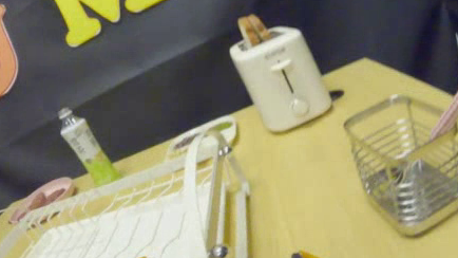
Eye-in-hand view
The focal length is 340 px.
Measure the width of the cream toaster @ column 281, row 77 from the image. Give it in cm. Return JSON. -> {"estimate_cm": 12.2}
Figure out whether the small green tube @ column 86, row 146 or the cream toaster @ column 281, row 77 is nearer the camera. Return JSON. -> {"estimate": "cream toaster"}
